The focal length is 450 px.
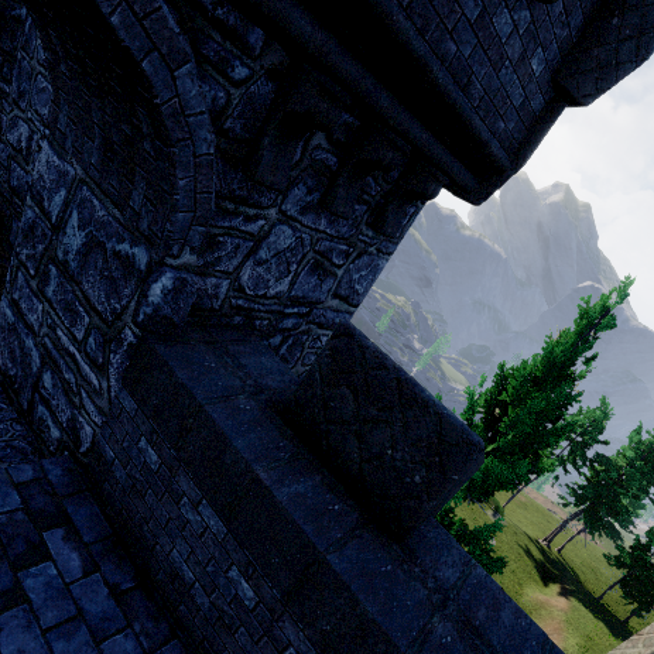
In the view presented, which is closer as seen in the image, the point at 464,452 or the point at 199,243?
the point at 464,452

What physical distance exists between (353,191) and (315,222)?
463mm

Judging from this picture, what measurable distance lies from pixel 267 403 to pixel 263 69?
7.87 ft

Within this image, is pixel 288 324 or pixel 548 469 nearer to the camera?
pixel 288 324

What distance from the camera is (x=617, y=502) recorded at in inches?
1220

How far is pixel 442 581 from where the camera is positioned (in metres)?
2.97

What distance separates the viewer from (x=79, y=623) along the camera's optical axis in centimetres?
311

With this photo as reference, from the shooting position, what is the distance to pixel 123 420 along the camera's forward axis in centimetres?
384

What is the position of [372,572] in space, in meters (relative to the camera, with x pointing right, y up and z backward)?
(0.28, -1.55, -2.69)

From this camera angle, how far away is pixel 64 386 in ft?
14.2

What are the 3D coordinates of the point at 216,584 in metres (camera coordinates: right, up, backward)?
(-0.82, -1.91, -3.16)

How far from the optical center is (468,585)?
121 inches

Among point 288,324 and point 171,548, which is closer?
point 171,548

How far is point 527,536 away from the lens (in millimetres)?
33788

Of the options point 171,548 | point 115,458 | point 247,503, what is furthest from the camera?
point 115,458

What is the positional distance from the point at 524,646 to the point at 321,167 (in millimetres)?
4031

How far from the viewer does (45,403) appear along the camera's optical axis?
4.55m

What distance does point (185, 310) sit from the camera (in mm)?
3777

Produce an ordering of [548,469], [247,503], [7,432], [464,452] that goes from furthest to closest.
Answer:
[548,469], [7,432], [247,503], [464,452]

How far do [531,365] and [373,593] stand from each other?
6807 mm

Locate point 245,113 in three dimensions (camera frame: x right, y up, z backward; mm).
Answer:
(-570, 1462, -3334)

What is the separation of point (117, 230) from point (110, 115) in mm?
831

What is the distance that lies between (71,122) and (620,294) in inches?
338
